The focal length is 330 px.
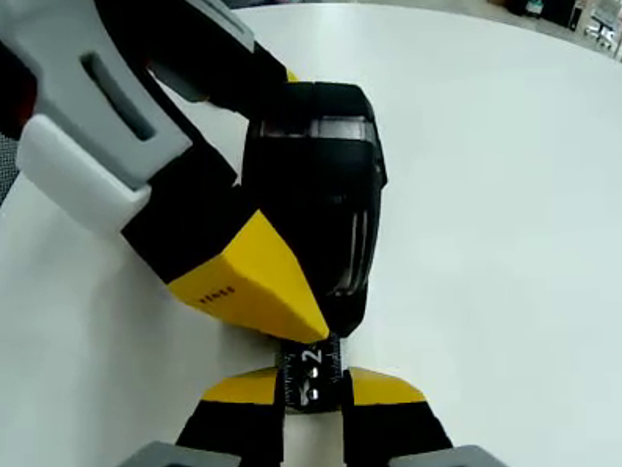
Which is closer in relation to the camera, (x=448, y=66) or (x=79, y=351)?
(x=79, y=351)

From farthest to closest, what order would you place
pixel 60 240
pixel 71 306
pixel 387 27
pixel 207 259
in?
pixel 387 27 → pixel 60 240 → pixel 71 306 → pixel 207 259

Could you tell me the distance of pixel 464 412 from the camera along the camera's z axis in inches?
4.66

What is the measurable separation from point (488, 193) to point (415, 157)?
54 millimetres

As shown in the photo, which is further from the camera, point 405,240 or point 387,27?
point 387,27

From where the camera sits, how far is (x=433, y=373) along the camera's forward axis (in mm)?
130

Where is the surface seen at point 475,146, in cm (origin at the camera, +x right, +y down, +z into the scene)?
(12.1, -6.3, 21.7)

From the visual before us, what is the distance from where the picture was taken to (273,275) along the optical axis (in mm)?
83

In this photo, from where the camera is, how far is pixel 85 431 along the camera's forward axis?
10.9 cm

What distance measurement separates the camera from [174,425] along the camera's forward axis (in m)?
0.117

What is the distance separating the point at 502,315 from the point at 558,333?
3.8cm

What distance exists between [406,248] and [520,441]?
0.382ft

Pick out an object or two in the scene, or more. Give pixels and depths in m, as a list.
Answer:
- case (320, 188): 0.093 m

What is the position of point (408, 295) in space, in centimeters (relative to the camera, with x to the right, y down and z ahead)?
(4.6, 3.0, 15.3)

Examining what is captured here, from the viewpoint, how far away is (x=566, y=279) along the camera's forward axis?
5.98 inches

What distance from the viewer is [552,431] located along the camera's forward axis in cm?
10.5

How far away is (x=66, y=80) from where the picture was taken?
4.6 cm

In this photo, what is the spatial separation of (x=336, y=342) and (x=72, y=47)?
0.403ft
